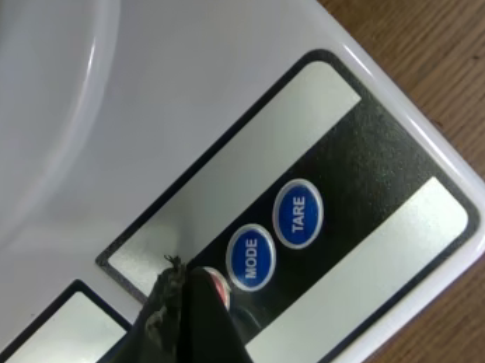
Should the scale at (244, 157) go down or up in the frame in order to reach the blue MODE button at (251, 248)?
down
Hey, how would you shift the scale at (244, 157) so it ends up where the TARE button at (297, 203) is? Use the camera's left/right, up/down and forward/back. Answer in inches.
right by 0.5 / down by 0.4 / forward by 0.0
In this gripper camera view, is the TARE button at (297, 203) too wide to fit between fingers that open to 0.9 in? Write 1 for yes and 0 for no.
0
